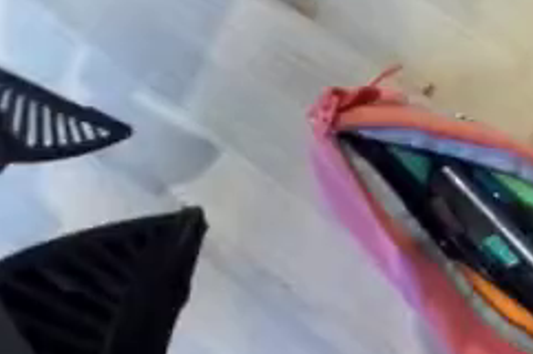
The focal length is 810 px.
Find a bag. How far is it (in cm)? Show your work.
Location: (390, 147)
Edges: (431, 332), (527, 147)
Span in the image = sqrt((527 - 431)**2 + (332 - 147)**2) = 208 px
Physical span ~ 9.9 cm
Distance from the camera = focal length * physical span / span in the image = 810 * 9.9 / 208 = 38.6 cm
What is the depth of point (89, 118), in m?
0.397
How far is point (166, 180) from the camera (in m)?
0.506
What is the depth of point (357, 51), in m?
0.482
